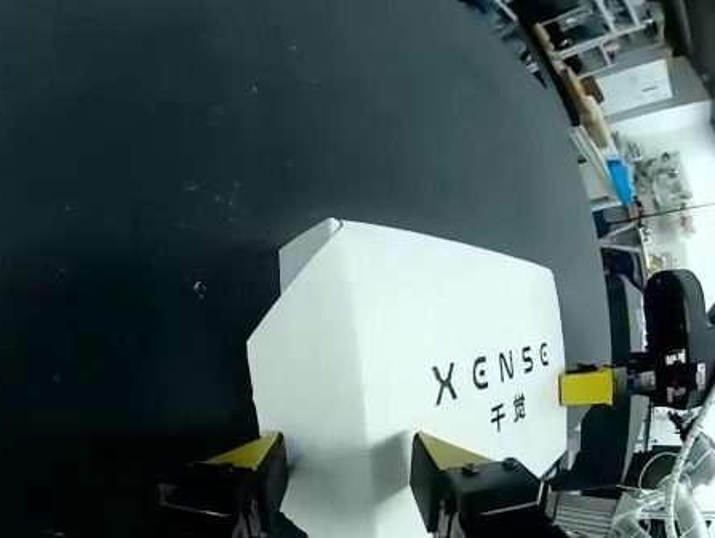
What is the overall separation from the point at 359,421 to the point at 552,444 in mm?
189

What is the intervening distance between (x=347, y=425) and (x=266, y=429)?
35mm

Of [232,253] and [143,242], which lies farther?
[232,253]

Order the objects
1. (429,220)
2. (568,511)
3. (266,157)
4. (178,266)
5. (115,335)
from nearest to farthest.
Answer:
(115,335) < (178,266) < (266,157) < (429,220) < (568,511)

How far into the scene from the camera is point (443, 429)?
128 mm

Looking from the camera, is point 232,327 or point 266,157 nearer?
point 232,327

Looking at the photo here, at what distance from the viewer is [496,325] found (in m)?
0.17

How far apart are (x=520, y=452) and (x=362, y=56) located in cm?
28.8

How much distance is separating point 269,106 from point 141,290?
0.363ft

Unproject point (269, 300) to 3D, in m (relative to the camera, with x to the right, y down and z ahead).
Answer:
(-0.036, 0.012, 0.136)

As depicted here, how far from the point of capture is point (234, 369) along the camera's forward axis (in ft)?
0.39

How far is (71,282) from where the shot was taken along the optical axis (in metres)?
0.09

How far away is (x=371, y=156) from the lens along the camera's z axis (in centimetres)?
19.4

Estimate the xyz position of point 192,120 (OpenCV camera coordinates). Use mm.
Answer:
(-73, -70, 130)

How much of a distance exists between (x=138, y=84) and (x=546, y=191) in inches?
17.76

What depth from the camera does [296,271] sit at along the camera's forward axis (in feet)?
0.44

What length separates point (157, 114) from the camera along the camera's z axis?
120 mm

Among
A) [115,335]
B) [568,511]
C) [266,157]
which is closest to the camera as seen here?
[115,335]

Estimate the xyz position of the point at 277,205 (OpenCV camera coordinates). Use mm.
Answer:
(-36, -29, 148)

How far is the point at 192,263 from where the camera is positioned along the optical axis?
0.12 metres

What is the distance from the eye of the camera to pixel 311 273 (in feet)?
0.39

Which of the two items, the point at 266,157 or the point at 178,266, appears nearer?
the point at 178,266
